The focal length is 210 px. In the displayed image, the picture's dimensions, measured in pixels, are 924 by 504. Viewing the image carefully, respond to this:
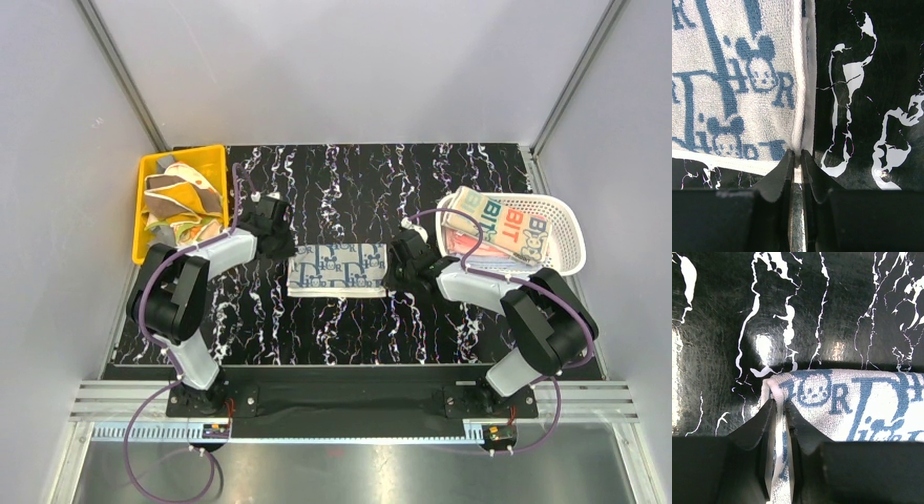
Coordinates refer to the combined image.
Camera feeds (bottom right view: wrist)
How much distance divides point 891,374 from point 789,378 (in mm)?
88

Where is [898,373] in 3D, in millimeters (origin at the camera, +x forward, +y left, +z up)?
(179, -84, 4)

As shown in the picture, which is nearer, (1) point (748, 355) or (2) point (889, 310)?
(1) point (748, 355)

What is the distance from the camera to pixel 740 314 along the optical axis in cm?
13.9

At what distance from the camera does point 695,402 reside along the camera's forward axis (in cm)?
14.7

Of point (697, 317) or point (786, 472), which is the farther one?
point (786, 472)

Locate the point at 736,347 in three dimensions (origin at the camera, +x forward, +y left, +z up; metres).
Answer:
(0.145, 0.044, 0.022)

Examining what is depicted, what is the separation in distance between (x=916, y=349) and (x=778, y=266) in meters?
0.148

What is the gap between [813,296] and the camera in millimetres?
152

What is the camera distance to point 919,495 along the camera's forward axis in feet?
0.101

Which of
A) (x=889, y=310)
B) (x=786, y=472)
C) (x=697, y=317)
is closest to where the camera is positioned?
(x=697, y=317)

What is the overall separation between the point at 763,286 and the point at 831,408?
99 millimetres

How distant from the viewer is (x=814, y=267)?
146 millimetres

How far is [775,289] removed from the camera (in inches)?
5.58

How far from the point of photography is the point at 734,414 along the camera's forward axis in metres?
0.159

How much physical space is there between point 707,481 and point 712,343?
11.8 cm

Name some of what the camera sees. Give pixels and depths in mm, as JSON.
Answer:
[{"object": "towel", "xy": [866, 403], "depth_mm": 163}]

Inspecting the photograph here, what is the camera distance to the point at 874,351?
0.185 meters
